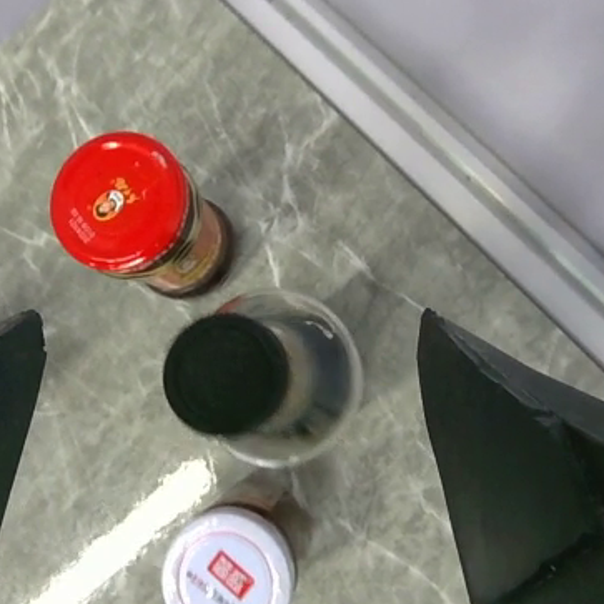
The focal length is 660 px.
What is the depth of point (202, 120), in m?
0.446
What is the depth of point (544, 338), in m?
0.381
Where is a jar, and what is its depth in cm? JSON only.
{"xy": [130, 215], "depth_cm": 29.5}
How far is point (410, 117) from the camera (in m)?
0.428
